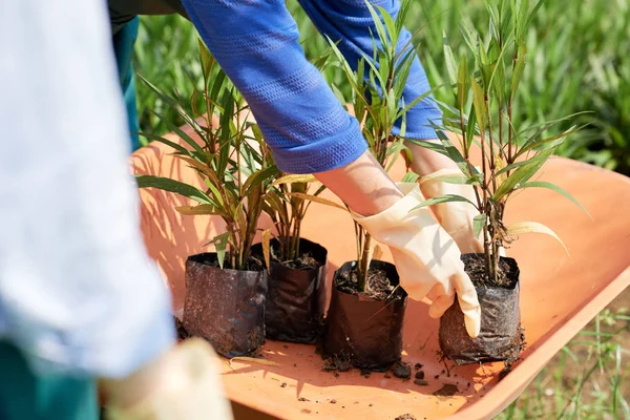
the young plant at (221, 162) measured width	0.5 feet
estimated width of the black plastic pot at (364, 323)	0.3 feet
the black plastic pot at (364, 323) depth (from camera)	5.4 feet
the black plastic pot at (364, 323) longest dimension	0.4 feet
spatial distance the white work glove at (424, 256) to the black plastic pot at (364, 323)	0.4 feet
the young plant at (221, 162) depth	5.4 feet
